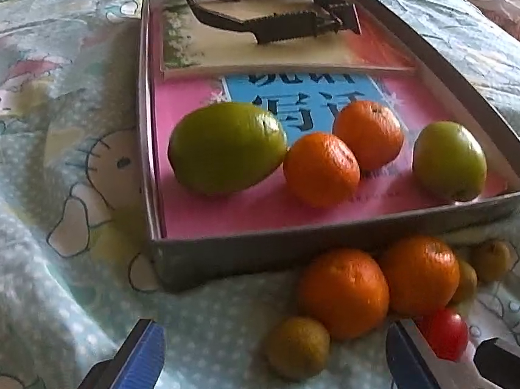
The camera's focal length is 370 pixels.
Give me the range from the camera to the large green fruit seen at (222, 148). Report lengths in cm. 15.8 cm
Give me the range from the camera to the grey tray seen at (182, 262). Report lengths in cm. 14.2 cm
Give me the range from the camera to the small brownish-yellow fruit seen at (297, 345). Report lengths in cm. 13.7 cm
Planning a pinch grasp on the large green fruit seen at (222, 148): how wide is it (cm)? 5.4 cm
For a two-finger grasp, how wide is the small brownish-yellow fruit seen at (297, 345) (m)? 0.026 m
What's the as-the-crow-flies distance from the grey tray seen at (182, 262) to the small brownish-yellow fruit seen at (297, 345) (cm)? 5.5 cm
